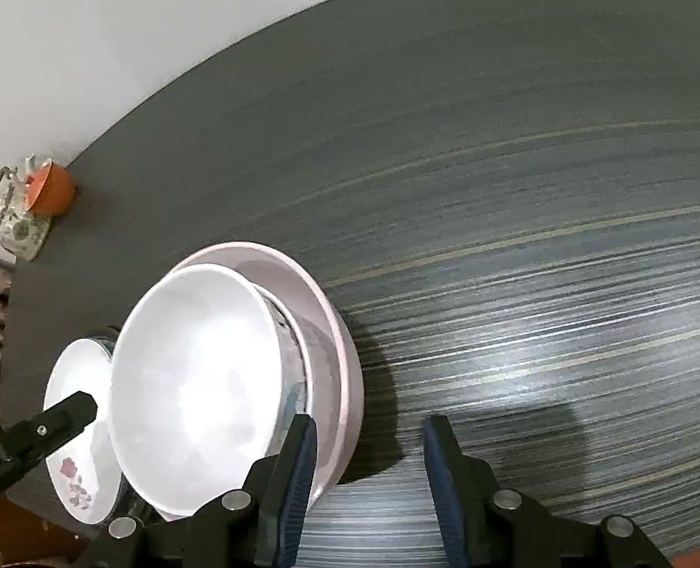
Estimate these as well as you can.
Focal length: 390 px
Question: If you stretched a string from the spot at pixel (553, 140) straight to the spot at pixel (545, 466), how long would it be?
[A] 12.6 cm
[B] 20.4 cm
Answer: [B]

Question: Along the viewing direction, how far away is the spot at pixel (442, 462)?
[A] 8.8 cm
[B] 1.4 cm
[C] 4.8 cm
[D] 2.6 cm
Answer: [A]

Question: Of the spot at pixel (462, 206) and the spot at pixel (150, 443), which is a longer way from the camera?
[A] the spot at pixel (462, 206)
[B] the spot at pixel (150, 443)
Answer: [A]

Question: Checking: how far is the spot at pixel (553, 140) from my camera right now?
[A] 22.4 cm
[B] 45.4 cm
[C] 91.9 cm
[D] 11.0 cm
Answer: [A]

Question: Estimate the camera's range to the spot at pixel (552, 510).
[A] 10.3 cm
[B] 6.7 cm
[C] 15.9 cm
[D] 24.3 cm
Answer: [C]

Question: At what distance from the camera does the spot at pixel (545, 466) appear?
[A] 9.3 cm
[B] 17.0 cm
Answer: [B]

